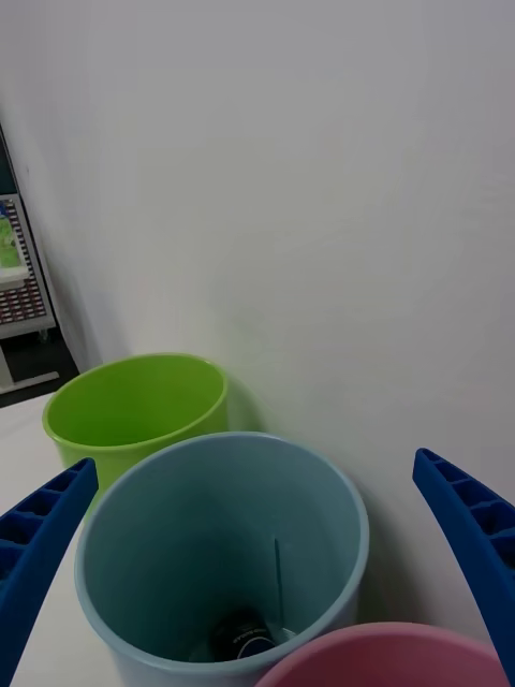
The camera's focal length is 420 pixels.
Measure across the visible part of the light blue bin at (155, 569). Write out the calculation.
Real size ≈ 15.7 cm
Opposite edges: (97, 633), (349, 481)
Size in the image = √((349 − 97)² + (633 − 481)²) = 294 px
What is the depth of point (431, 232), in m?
0.186
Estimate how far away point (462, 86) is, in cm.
15.7
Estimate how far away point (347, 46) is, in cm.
19.7
